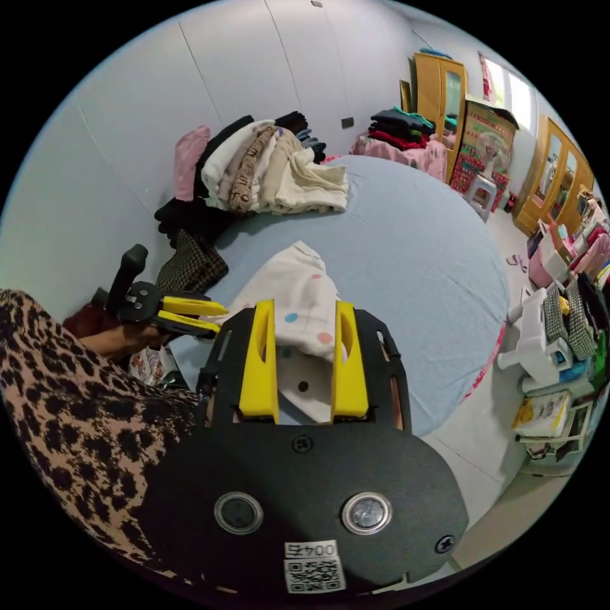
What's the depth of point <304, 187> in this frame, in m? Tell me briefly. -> The camera sees point <304, 187> at a depth of 0.568m.
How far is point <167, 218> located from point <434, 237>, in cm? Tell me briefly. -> From point <167, 218> to point <434, 237> it is 90.4cm.
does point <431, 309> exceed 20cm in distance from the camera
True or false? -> true
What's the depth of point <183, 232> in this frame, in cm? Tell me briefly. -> Point <183, 232> lies at roughly 49.9cm from the camera.
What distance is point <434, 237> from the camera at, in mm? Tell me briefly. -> From the lens, point <434, 237> is about 445mm away.
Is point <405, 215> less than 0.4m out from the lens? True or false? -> false
